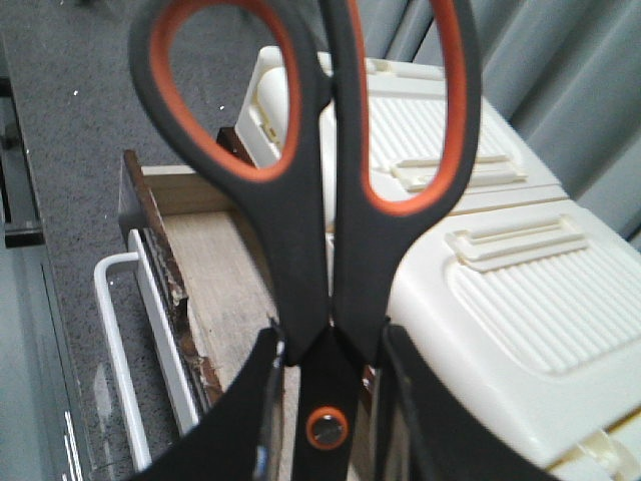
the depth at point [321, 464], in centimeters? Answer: Approximately 12.3 centimeters.
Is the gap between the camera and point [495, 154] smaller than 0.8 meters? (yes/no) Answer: Yes
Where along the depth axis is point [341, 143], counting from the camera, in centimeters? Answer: I'd estimate 11.1 centimeters.
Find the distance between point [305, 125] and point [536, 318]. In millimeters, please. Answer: roughly 219 millimeters
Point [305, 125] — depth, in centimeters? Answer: It's about 10.6 centimeters away.
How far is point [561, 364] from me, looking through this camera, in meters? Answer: 0.250 meters.
